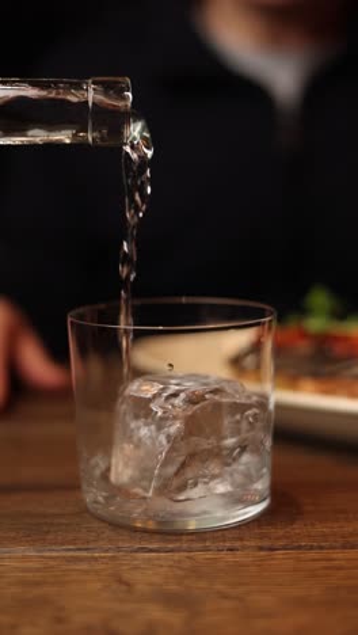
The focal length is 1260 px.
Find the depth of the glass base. 19.8 in
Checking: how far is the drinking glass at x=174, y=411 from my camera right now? 19.9 in
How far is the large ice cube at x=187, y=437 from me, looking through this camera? 19.7 in
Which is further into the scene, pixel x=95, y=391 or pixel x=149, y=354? pixel x=149, y=354
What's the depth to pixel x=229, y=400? 20.0 in
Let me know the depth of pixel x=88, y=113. 20.3 in
